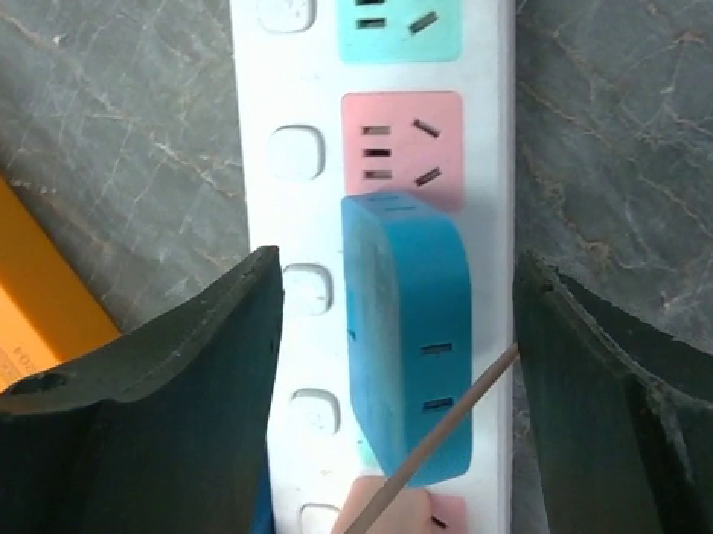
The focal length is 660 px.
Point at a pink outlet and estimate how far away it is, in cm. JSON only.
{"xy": [401, 128], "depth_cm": 18.2}
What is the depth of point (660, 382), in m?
0.074
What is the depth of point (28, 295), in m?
0.229
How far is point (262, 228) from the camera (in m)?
0.198
